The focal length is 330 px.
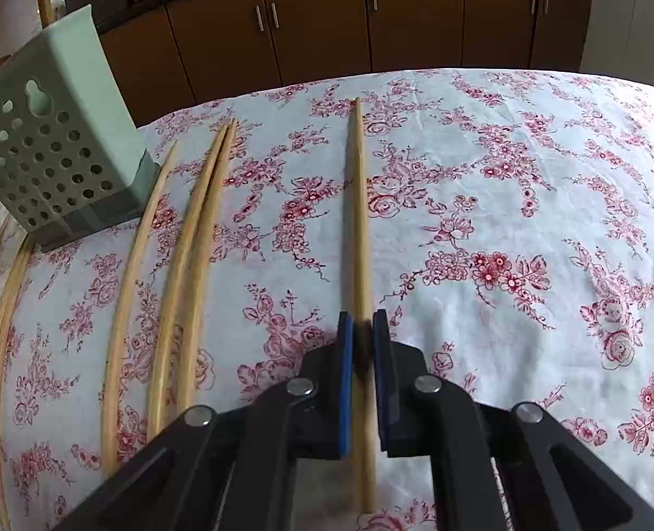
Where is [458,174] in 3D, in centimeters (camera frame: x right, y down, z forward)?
(7.6, -5.3, 17.6)

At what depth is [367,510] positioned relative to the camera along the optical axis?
0.294ft

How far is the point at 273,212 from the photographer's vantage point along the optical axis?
0.178 meters

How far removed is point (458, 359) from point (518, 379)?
26 mm

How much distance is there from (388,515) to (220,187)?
0.635 ft

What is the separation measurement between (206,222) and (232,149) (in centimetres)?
7.6

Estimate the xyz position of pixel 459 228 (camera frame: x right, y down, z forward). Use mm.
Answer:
(66, -18, 154)

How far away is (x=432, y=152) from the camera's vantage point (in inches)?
7.54

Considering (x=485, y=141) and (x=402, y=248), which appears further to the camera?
(x=485, y=141)

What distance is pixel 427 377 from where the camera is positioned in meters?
0.082

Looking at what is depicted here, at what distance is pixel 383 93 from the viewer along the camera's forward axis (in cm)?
24.7

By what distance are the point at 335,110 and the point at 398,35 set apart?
1159 mm

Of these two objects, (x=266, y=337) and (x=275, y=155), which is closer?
(x=266, y=337)

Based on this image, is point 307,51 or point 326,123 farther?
point 307,51

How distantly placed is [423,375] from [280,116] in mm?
225

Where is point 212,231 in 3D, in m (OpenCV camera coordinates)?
(-0.064, -0.018, 0.176)

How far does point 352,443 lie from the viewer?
0.105 metres

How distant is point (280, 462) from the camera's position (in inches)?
2.32

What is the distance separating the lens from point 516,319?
0.393ft

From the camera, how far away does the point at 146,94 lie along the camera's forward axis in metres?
1.101

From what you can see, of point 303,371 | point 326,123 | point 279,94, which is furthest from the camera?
point 279,94

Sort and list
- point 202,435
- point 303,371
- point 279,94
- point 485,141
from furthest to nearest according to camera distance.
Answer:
point 279,94, point 485,141, point 303,371, point 202,435

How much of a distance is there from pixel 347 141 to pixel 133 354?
18.1cm
